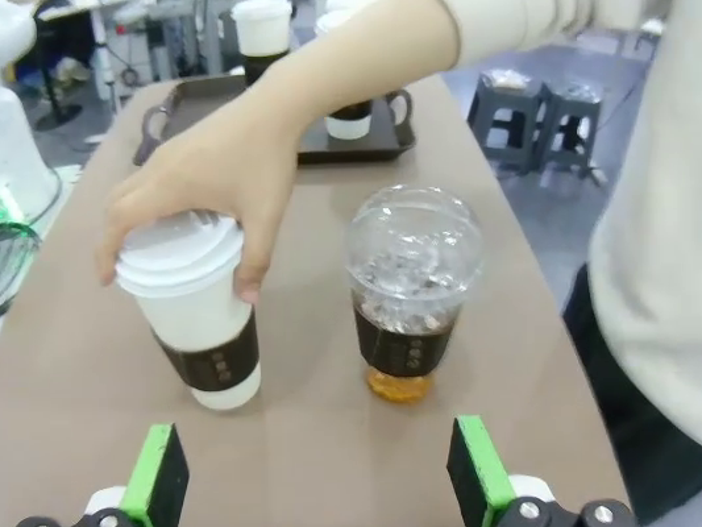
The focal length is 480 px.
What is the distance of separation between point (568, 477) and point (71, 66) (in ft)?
10.776

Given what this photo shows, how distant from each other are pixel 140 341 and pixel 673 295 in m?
0.488

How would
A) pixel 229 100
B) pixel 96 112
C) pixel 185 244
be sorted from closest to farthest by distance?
1. pixel 185 244
2. pixel 229 100
3. pixel 96 112

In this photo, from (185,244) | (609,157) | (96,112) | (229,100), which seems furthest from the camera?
(96,112)

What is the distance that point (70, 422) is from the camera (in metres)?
0.353

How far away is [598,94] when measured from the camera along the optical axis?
81.44 inches

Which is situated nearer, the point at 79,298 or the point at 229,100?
the point at 79,298

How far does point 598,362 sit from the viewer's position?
51.1 centimetres

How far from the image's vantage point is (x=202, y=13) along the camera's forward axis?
6.583 feet

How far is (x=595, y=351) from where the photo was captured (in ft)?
1.705

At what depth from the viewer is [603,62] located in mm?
3622

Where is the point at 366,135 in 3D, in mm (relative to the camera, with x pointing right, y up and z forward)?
(22, 186, 674)

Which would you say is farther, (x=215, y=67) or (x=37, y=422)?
(x=215, y=67)

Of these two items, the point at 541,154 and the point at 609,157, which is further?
the point at 609,157

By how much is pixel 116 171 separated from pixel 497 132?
2058 millimetres

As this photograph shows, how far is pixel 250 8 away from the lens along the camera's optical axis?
0.621m

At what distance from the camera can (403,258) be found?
0.267 metres

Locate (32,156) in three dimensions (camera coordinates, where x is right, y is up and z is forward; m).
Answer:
(-0.604, 0.208, 0.748)

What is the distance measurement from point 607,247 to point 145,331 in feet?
1.586

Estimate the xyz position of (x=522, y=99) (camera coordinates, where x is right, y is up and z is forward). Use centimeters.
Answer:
(77.9, 76.0, 201.1)

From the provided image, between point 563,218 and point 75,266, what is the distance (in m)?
1.975

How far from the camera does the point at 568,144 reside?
227.1cm

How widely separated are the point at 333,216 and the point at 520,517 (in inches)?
19.02
